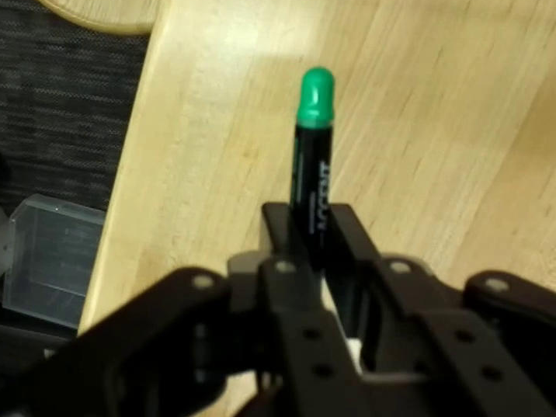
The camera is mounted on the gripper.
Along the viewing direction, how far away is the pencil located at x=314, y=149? 15.8 cm
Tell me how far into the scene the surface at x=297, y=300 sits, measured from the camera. 11.4 cm
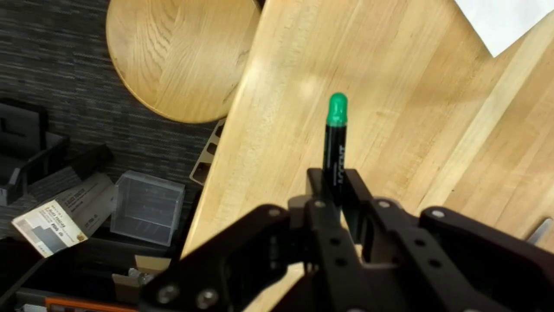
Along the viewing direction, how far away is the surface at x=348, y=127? 36.7 cm
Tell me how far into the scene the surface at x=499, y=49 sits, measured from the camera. 31.7 cm
